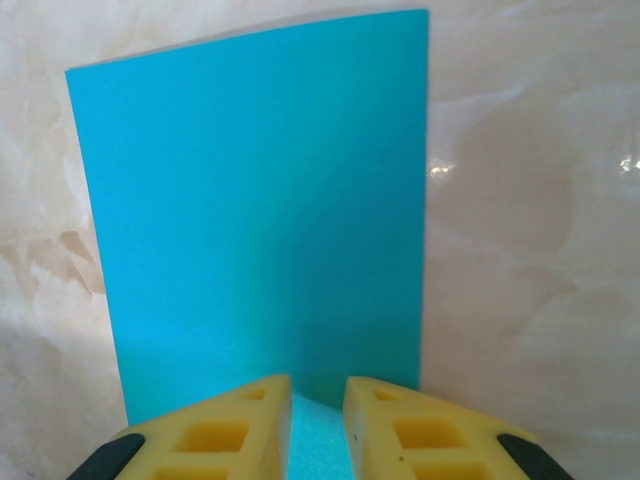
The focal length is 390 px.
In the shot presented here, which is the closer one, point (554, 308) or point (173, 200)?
point (554, 308)

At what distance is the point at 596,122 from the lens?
6.3 cm

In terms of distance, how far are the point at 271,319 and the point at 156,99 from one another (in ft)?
0.199

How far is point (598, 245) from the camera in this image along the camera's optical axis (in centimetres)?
6.6

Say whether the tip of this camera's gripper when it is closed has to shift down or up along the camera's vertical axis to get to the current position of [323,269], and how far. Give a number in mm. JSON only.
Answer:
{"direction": "up", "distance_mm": 30}

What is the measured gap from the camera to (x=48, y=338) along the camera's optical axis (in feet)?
0.456

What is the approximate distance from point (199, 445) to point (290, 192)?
5.3cm

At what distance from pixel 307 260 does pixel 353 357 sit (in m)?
0.025

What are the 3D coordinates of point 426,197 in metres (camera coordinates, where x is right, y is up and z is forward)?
(0.020, 0.009, 0.076)

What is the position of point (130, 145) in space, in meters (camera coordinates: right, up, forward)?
(-0.050, 0.026, 0.102)

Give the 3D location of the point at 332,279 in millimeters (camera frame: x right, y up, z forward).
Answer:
(3, -8, 88)

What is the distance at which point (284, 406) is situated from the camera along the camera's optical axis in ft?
0.263

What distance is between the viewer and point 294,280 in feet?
0.301

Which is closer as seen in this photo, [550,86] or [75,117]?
[550,86]

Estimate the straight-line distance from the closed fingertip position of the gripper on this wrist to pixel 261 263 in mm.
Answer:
34

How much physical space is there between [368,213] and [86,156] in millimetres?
83

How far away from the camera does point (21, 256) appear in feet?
0.439

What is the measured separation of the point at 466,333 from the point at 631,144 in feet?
0.140

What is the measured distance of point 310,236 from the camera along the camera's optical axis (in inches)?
3.44

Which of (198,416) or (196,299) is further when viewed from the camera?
(196,299)

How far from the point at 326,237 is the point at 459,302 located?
30 millimetres

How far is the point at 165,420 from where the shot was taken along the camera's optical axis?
0.069 metres

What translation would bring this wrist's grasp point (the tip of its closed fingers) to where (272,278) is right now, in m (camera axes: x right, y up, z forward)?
(-0.012, 0.027, 0.001)

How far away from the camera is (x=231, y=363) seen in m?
0.106

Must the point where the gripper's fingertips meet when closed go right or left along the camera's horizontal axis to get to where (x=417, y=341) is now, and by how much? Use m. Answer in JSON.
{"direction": "right", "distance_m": 0.020}
